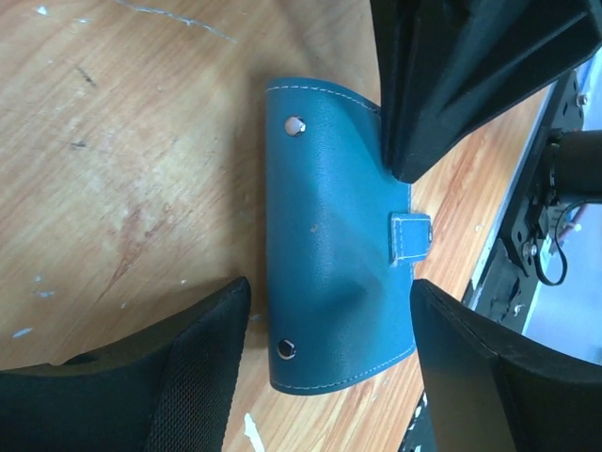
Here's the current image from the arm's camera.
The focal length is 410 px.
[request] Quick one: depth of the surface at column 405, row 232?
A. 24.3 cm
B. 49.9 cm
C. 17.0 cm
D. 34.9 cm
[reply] C
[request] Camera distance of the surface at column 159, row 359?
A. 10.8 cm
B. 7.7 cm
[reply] B
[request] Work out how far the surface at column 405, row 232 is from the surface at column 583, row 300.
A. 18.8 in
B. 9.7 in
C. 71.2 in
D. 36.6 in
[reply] A
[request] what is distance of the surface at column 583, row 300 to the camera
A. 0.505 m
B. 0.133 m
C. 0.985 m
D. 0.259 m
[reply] A
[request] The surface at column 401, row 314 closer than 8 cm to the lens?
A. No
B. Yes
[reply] A
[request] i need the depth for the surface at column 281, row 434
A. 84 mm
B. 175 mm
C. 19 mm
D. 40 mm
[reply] B
